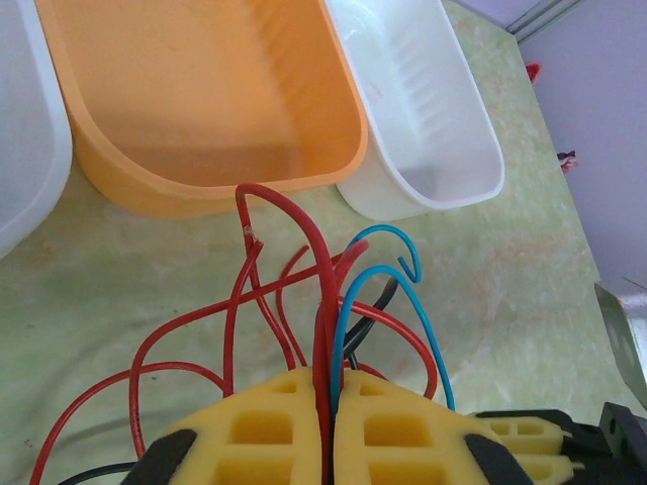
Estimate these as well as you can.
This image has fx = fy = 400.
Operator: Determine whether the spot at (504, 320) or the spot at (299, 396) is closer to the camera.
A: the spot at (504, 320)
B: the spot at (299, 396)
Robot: B
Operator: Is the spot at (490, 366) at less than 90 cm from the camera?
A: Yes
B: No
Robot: A
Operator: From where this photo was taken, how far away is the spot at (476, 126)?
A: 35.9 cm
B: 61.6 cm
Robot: A
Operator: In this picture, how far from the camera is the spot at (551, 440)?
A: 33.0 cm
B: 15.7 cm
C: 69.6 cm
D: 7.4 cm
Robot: B
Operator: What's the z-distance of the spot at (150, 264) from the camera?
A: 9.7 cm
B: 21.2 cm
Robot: B
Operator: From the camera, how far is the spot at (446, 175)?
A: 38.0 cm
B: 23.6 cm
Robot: A
